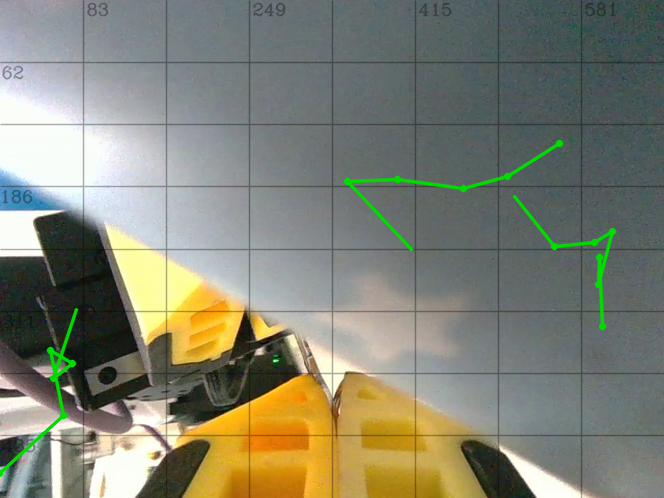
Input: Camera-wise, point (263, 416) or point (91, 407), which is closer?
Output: point (263, 416)
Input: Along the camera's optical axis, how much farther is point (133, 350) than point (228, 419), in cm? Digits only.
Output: 8
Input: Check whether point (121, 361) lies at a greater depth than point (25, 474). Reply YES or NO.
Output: NO.
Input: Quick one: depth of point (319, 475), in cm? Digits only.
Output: 6
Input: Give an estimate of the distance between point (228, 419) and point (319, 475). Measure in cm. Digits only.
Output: 2
